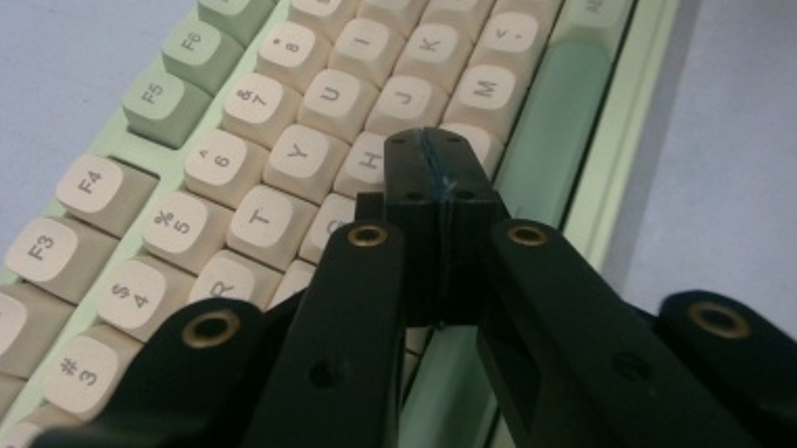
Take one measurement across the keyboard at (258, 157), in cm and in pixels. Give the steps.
True span ≈ 17.7 cm
Opposite edges: (19, 232), (670, 28)
Apparent span = √((670 - 19)² + (232 - 28)²) = 682 px
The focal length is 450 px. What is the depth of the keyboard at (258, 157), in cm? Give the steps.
Depth = focal length × true span / apparent span = 450 × 17.7 / 682 = 11.7 cm
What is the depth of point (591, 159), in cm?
11.0
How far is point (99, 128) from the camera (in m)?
0.176
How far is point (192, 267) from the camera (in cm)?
10.8
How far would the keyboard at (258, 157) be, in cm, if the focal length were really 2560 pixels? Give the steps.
Depth = focal length × true span / apparent span = 2560 × 17.7 / 682 = 66.4 cm
